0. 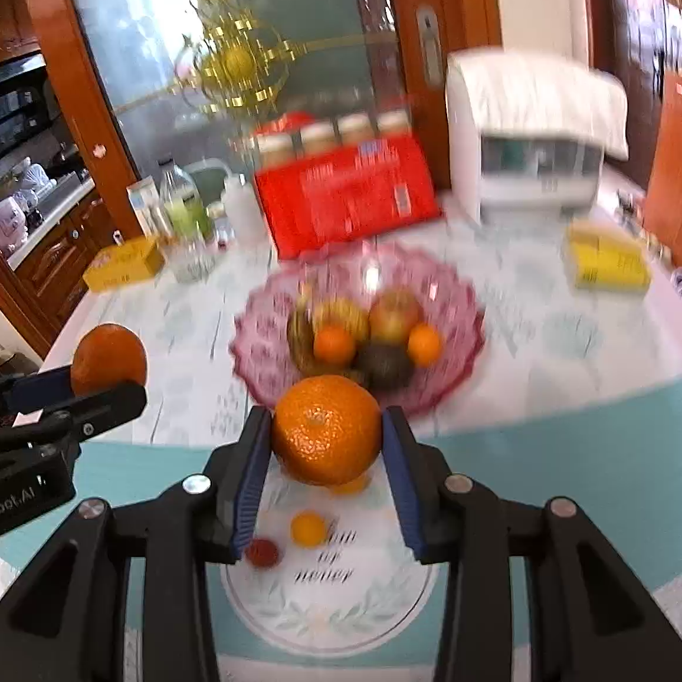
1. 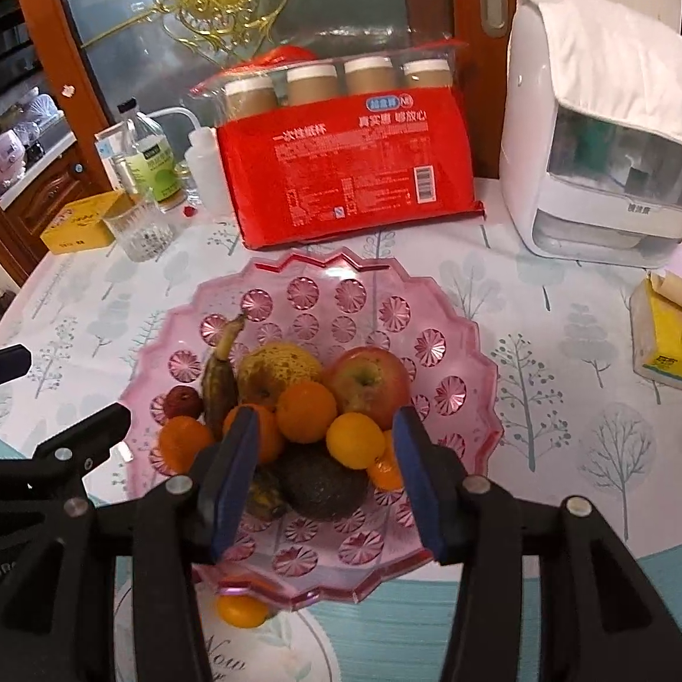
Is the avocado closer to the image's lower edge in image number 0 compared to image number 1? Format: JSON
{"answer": "no"}
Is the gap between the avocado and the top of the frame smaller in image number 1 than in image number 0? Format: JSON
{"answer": "no"}
